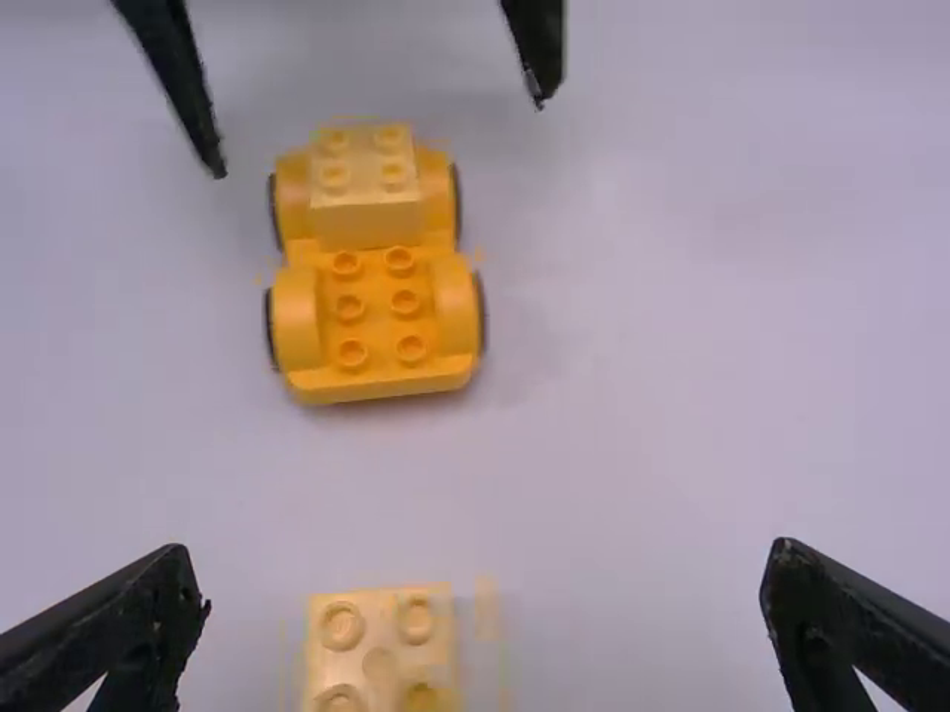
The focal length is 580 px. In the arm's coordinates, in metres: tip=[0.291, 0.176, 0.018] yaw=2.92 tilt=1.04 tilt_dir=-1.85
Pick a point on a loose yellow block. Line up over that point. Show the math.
Loose yellow block: pixel (379, 659)
Spot straight below the gripper: (460, 633)
Error right in the picture ≈ -0.018 m
Error up in the picture ≈ -0.008 m
Picture right, in the arm's axes = (cos(yaw), sin(yaw)) = (cos(2.92), sin(2.92)) = (-0.976, 0.220)
Picture up, in the arm's axes = (-sin(yaw), cos(yaw)) = (-0.220, -0.976)
Move = error right × picture right + error up × picture up = -0.018 × (-0.976, 0.220) + (-0.008) × (-0.220, -0.976) = (0.019, 0.004) m
Target = tip + move = (0.291, 0.176) + (0.019, 0.004) = (0.310, 0.180) m
Length of the move = √(0.019² + 0.004²) = 0.019 m
Lined up to begin with (within 0.02 m)? 0.019 < 0.02, so yes
